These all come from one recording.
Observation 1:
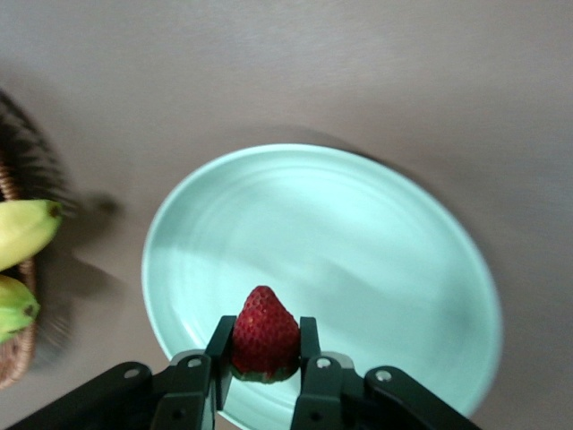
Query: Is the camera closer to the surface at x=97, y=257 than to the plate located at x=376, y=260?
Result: nope
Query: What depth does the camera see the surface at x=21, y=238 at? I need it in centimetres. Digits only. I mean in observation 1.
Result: 18.9
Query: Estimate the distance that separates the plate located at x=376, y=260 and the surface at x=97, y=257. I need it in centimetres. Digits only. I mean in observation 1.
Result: 20.1
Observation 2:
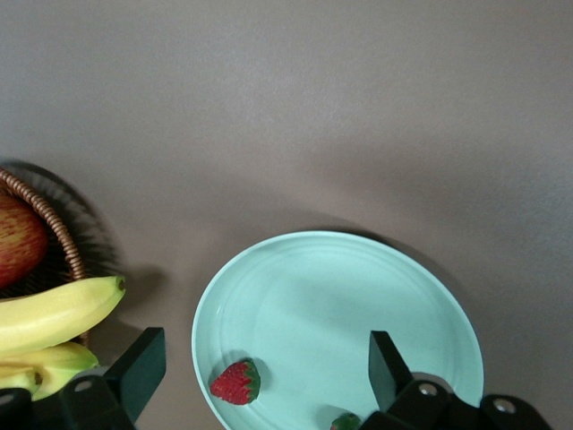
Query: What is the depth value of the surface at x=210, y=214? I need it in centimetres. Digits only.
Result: 25.8
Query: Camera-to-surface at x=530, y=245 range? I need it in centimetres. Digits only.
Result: 21.3
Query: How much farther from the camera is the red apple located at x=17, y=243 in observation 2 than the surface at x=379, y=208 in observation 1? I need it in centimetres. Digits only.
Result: 6.9
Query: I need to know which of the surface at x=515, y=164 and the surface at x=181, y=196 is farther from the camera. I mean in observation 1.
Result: surface at x=181, y=196
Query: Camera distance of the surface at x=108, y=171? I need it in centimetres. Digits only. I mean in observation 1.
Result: 22.6
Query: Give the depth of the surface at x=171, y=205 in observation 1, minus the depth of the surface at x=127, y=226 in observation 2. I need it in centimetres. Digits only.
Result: -8.5
